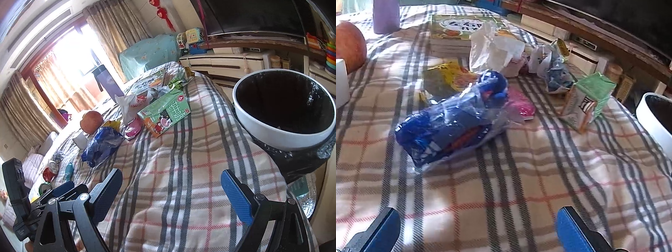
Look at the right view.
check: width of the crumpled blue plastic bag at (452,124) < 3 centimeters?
no
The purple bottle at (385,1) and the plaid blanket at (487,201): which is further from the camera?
purple bottle
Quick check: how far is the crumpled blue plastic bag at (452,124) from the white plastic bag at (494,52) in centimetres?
13.4
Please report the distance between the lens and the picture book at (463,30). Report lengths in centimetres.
37.5
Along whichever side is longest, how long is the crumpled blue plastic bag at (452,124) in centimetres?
9.1
